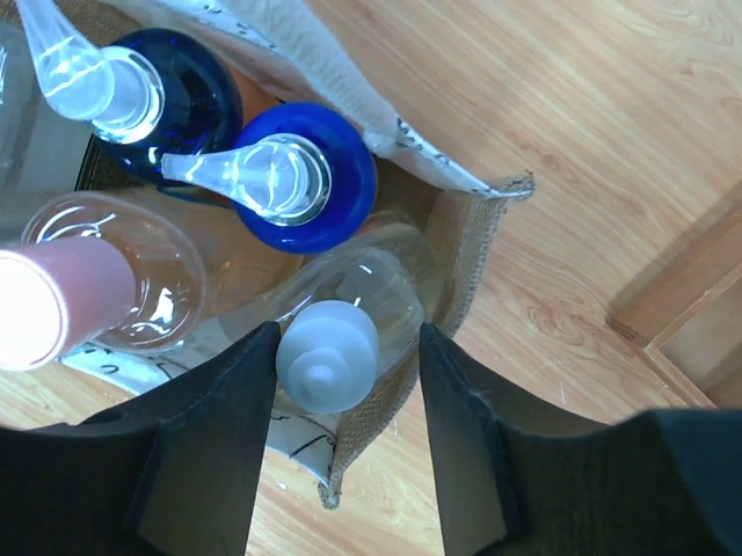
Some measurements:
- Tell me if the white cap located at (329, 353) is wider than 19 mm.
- yes
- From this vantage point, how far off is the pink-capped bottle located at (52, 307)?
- Roughly 0.11 m from the viewpoint.
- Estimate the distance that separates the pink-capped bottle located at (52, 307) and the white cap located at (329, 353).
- About 0.07 m apart.
